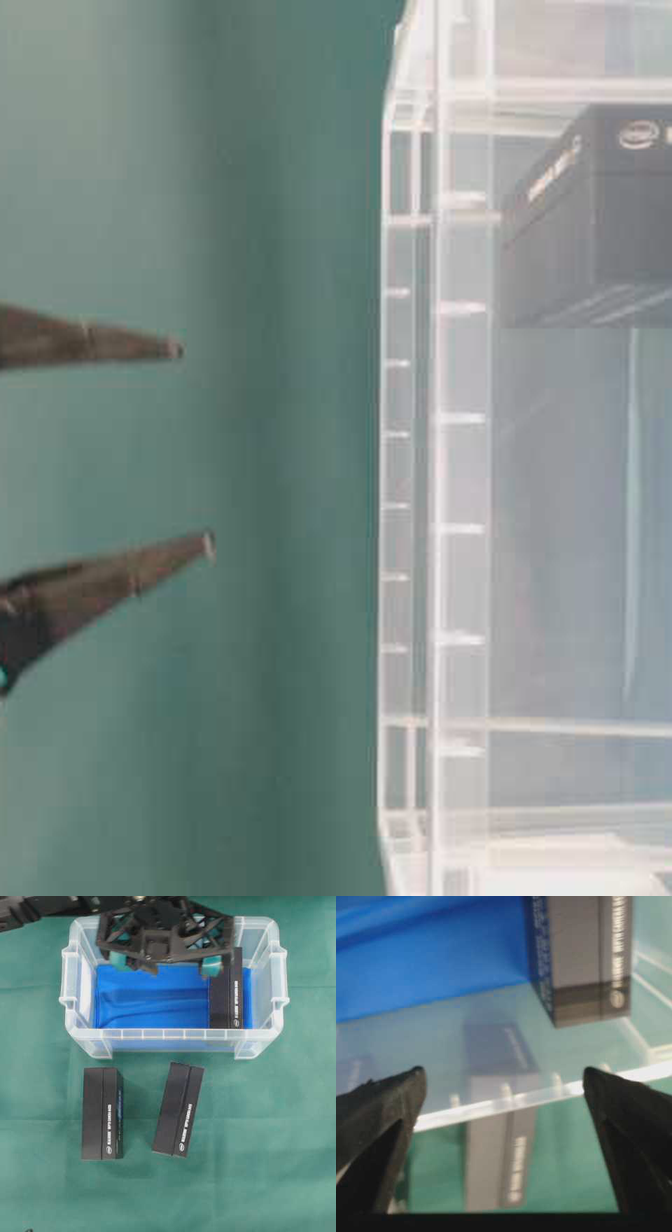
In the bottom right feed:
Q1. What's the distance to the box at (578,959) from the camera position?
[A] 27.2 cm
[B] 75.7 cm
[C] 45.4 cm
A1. [A]

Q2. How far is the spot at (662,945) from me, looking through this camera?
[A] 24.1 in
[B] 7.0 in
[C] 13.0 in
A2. [C]

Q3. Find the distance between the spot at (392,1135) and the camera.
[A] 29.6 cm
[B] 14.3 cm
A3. [B]

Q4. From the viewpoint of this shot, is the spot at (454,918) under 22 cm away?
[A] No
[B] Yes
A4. [A]

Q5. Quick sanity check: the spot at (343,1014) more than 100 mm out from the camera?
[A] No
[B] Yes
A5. [B]

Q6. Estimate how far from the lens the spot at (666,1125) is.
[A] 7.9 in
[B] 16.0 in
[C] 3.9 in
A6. [C]

